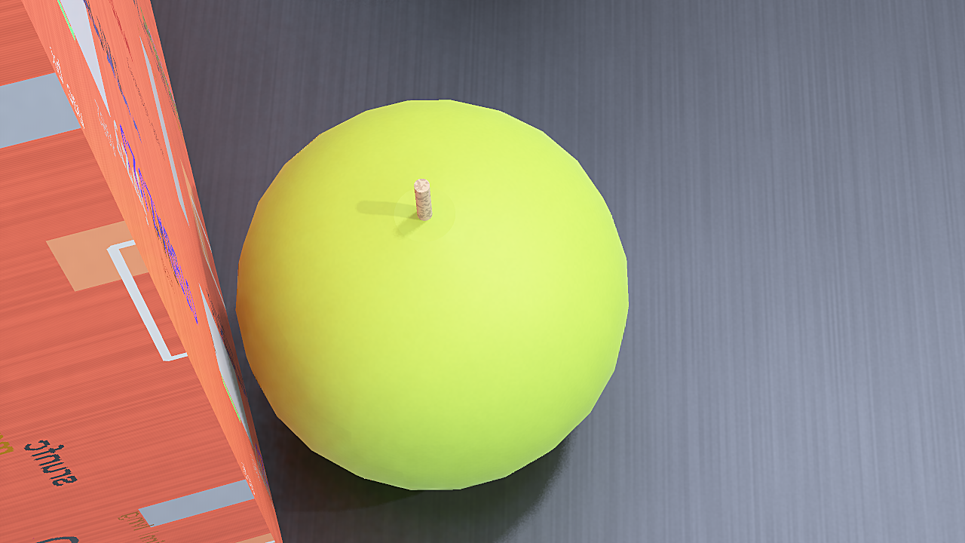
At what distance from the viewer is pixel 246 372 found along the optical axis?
0.338 m

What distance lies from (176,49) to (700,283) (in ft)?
0.410

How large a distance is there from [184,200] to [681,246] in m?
0.105

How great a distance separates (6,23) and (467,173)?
14.3 cm

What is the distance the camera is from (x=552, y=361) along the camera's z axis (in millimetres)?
282

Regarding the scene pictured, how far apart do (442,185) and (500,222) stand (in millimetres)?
12

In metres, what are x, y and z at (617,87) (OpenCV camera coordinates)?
(0.029, -0.039, 0.364)

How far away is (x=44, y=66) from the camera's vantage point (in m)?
0.153

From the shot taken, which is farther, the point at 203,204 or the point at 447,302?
the point at 203,204

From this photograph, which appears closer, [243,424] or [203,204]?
[243,424]

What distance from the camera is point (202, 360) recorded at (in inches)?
9.49

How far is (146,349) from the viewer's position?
21.2 cm

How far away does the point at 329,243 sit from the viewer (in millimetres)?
280

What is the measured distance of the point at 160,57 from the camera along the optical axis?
35.4 cm

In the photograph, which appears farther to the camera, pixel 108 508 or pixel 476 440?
pixel 476 440

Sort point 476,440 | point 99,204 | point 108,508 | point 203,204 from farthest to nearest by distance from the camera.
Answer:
point 203,204
point 476,440
point 108,508
point 99,204

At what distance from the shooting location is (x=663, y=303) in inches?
13.49

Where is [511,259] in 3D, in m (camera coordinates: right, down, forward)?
(0.005, -0.002, 0.278)

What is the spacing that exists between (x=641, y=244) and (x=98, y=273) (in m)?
0.175

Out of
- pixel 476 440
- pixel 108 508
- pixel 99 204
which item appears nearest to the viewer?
pixel 99 204

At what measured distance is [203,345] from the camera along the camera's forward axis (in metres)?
0.250

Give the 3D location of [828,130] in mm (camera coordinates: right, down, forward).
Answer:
(73, -30, 359)

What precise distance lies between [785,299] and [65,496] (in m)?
0.157
